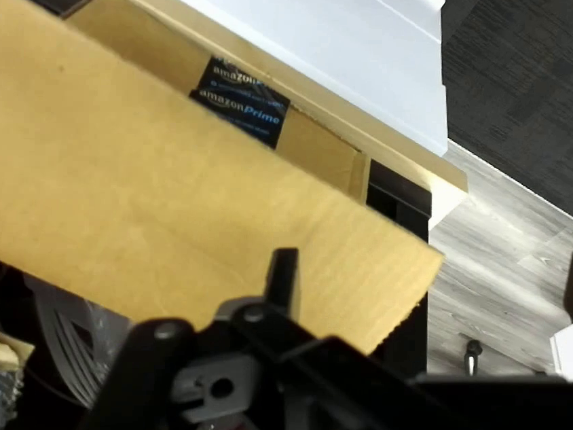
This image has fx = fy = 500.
As seen in the photo, which lies farther from the camera: the point at 335,87 or the point at 366,284? Tell me briefly. the point at 335,87
As seen in the photo, which lies farther from the camera: the point at 493,1 or the point at 332,198? Tell me briefly. the point at 493,1
As seen in the photo, which lies farther from the camera: the point at 305,407 or the point at 358,276? Tell me briefly. the point at 358,276
Determine the distance from the point at 481,15 to the point at 335,87. Answer in a sentence. I'd say 92.9 centimeters.
Quick one: depth of the point at 481,15? Tell me briefly. Roughly 121.6 centimeters.
Please give distance of the point at 493,1 from the point at 305,407. Answer in a sentence. I'd say 133.0 centimeters.
